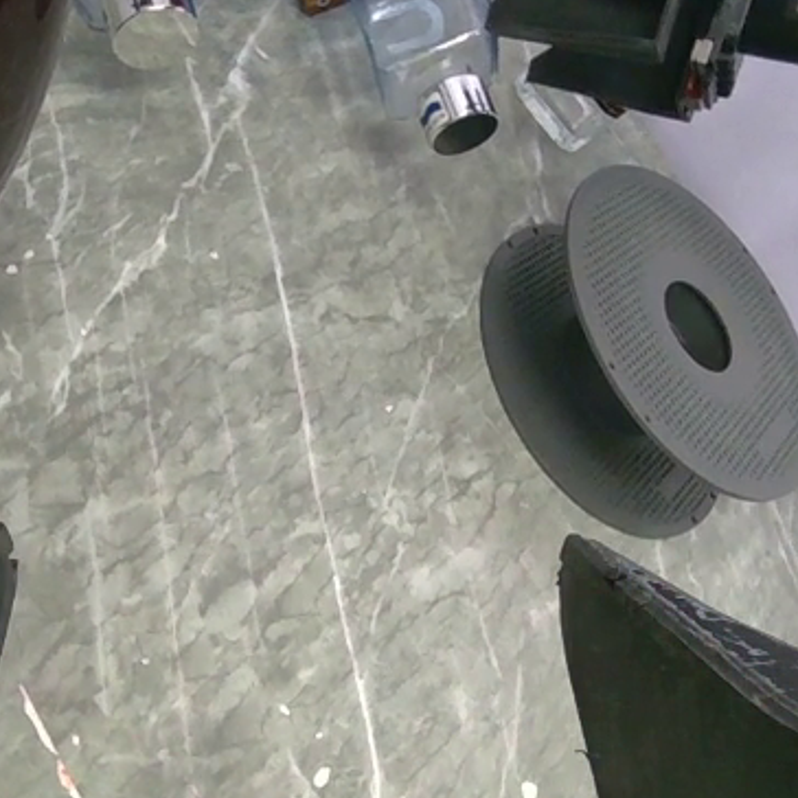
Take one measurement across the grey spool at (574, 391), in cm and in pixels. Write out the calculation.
True span: about 18.3 cm
Opposite edges: (495, 253), (658, 538)
Span in the image = sqrt((658 - 495)^2 + (538 - 253)^2) = 328 px
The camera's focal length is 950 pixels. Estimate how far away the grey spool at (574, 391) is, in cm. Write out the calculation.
Distance from the camera = focal length * true span / span in the image = 950 * 18.3 / 328 = 53.0 cm
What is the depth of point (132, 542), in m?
0.35
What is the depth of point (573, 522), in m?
0.49
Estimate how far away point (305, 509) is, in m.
0.40
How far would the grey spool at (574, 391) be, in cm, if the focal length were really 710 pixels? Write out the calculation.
Distance from the camera = focal length * true span / span in the image = 710 * 18.3 / 328 = 39.6 cm
